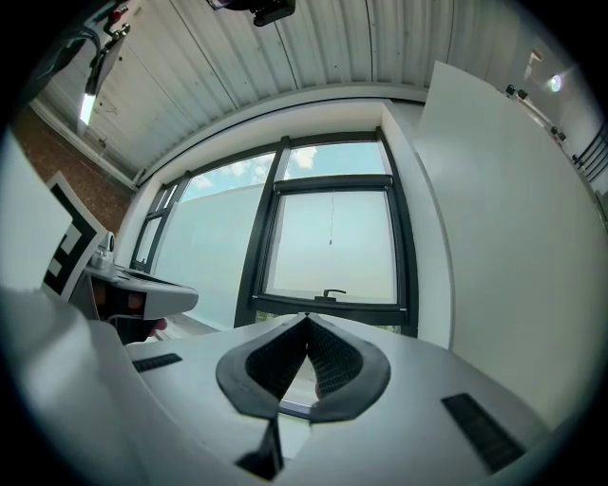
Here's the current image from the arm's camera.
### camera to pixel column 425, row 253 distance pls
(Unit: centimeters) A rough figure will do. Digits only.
53

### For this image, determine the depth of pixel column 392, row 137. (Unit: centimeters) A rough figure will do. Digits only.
80

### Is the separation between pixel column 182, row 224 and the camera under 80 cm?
no

